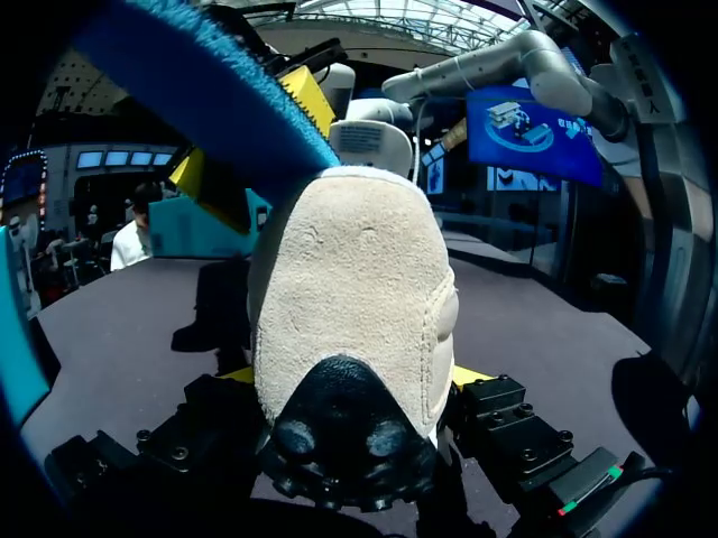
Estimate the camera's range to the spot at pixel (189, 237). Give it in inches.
16.5in

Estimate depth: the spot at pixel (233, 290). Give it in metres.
0.280m

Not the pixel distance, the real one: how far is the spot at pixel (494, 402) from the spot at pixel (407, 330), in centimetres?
4.3cm

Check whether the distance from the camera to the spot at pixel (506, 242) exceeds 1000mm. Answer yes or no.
yes

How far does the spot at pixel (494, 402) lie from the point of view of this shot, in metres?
0.062m

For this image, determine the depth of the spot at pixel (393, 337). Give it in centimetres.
6.3cm

